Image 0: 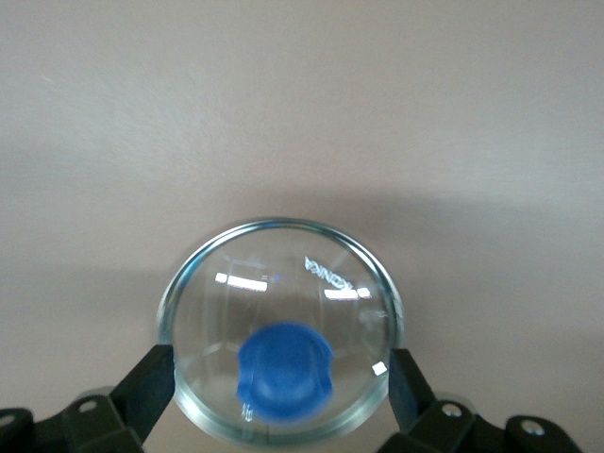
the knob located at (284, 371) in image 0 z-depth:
0.207 meters
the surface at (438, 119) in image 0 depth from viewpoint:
0.252 meters
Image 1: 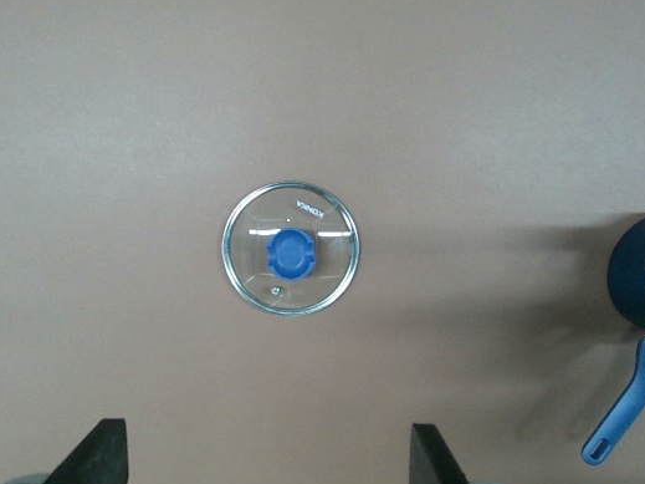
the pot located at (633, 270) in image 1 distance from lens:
0.602 meters
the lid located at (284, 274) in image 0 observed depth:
0.258 meters
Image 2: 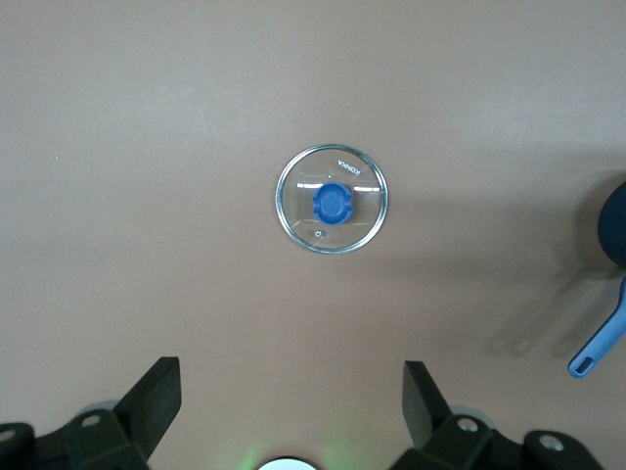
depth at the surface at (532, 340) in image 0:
0.285 meters
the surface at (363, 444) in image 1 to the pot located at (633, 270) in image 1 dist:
0.410 meters
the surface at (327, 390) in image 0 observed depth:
0.214 meters
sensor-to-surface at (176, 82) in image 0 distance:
0.234 meters
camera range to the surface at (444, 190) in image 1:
0.626 meters
